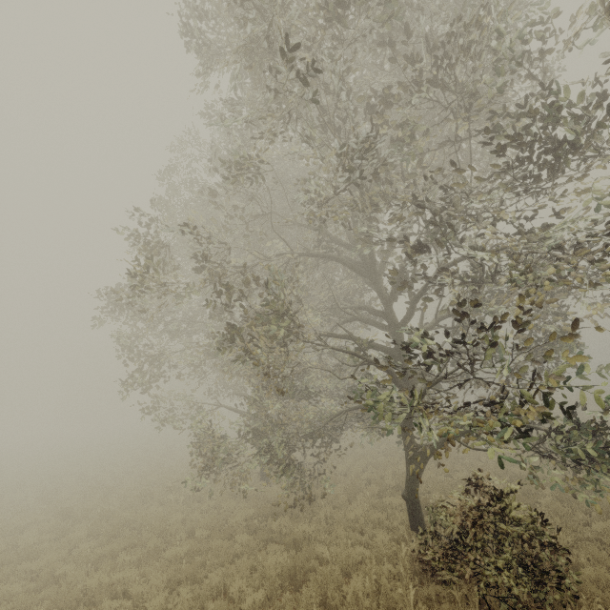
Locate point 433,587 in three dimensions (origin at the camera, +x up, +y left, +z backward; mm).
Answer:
(-5693, -2583, -6145)

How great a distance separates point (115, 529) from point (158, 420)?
14.9 ft

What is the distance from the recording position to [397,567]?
23.5 feet

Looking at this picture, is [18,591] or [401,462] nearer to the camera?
[18,591]

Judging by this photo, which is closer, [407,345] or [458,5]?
[407,345]

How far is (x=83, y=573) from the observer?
8.65 meters

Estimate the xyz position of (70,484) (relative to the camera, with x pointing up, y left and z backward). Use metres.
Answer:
(-10.81, 14.13, -18.34)

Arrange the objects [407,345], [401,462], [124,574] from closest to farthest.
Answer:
[407,345] < [124,574] < [401,462]

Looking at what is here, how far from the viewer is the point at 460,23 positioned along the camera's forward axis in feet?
20.1

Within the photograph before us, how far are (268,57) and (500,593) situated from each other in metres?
12.1

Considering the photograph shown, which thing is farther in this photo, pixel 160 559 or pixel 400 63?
pixel 160 559

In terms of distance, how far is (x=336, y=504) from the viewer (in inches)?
450

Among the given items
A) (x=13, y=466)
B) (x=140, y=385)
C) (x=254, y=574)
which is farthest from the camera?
(x=13, y=466)

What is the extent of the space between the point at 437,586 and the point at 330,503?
19.9 feet

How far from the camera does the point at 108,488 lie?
53.5 ft

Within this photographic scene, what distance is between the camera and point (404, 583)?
6789 millimetres

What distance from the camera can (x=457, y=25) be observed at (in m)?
6.23

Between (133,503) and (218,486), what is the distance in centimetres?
385

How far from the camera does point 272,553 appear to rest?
852 cm

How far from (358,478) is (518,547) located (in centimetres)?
977

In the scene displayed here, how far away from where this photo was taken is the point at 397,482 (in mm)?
12789

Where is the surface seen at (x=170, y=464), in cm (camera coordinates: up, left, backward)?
(-1174, 992, -2244)
